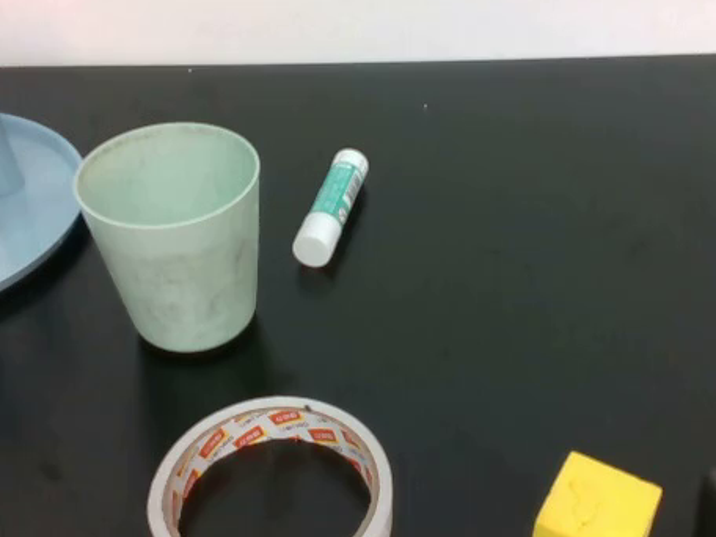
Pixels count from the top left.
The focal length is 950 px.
Query: What is the depth separation between pixel (281, 220) and pixel (553, 7), the farther of the two? (in centimeters)
Result: 13.3 cm
Query: How far is the yellow cube at (594, 531) located from pixel (263, 429)? (in centimeters)
Result: 14.6 cm
Query: Please tell me whether pixel (82, 234) or the yellow cube at (594, 531) is farther from the camera.
Result: pixel (82, 234)
Query: Find the depth of pixel (5, 294). (in centimeters)
Result: 48.9 cm
Query: How far do you reckon pixel (553, 7) is from pixel (281, 220)? (in centimeters)
Result: 27.3 cm
Query: Camera distance of pixel (266, 272)? (in centimeters)
Result: 49.8 cm
Query: How far is it from pixel (431, 522) over to pixel (266, 272)? (in centimeters)
Result: 17.3 cm
Query: In this picture, how far from the camera is pixel (263, 429)? (in centimeters)
Result: 40.7 cm
